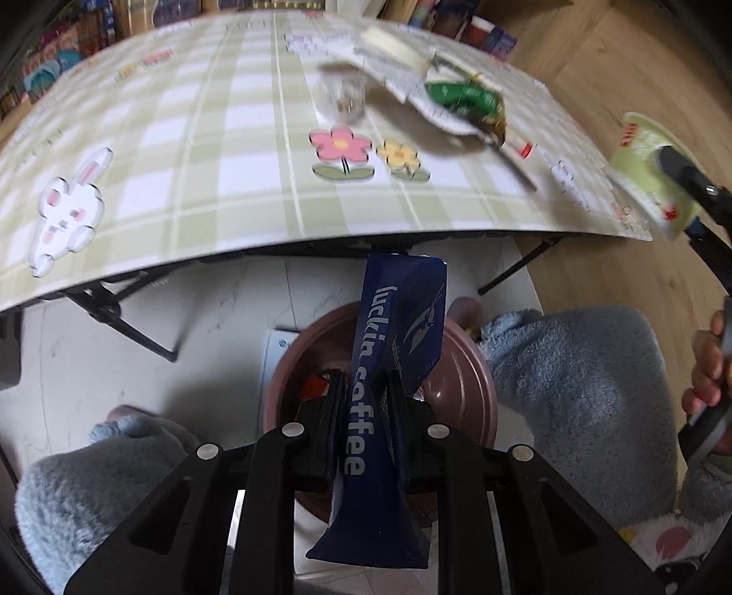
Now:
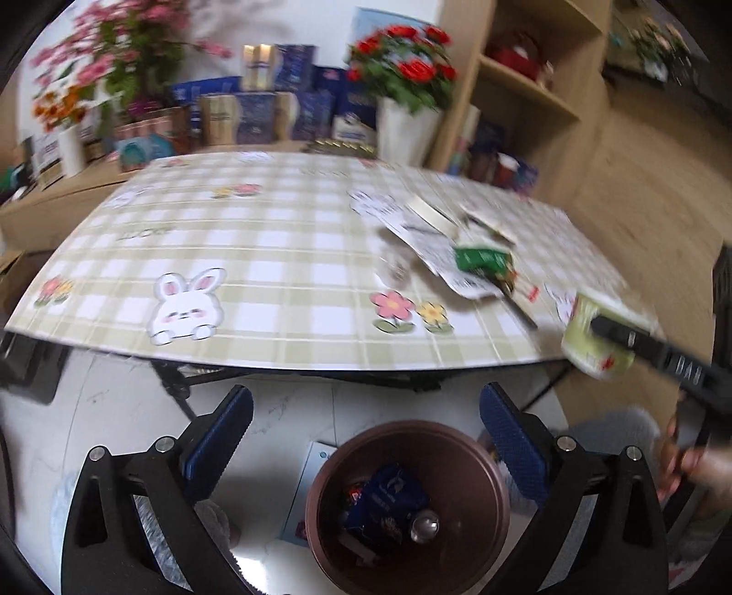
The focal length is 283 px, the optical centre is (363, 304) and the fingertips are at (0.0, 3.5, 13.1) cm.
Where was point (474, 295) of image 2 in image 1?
[458, 130]
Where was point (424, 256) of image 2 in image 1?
[385, 78]
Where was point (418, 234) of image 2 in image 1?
[375, 61]
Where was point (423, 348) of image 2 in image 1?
[389, 201]
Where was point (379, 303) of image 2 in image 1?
[321, 142]
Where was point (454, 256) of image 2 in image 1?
[425, 90]
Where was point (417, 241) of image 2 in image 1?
[374, 66]
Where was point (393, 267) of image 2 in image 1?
[340, 98]
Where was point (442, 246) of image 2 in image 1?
[407, 77]
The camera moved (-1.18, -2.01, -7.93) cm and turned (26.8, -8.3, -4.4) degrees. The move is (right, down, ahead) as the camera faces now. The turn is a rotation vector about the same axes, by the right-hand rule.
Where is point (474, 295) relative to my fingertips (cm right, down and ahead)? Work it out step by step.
In image 1: (458, 130)
Lens distortion: too large to triangulate
Depth ≈ 24.7 cm
Right of the camera ≈ 10.2 cm
Down from the camera ≈ -0.8 cm
From the fingertips = (right, down, depth) - fingertips = (10.2, -0.8, 24.7) - (0.0, 3.5, 13.1) = (10.2, -4.3, 11.6) cm
Between the fingers? no
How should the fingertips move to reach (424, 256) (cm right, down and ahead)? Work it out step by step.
In image 1: (385, 78)
Lens distortion: too large to triangulate
Depth ≈ 27.0 cm
Right of the camera ≈ 5.9 cm
Down from the camera ≈ -4.8 cm
From the fingertips = (right, down, depth) - fingertips = (5.9, -4.8, 27.0) - (0.0, 3.5, 13.1) = (5.9, -8.3, 13.9) cm
Between the fingers? no
